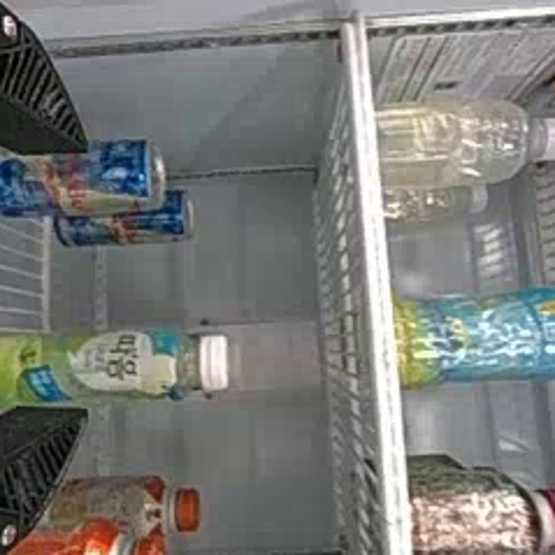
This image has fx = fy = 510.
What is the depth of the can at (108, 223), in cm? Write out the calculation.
Physical span: about 13.2 cm
Edges: (57, 230), (191, 213)
Span in the image = sqrt((191 - 57)^2 + (230 - 213)^2) = 135 px
Distance = focal length * physical span / span in the image = 510 * 13.2 / 135 = 49.9 cm
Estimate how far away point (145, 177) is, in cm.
36.0
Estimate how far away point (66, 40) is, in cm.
35.6
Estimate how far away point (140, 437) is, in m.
0.635
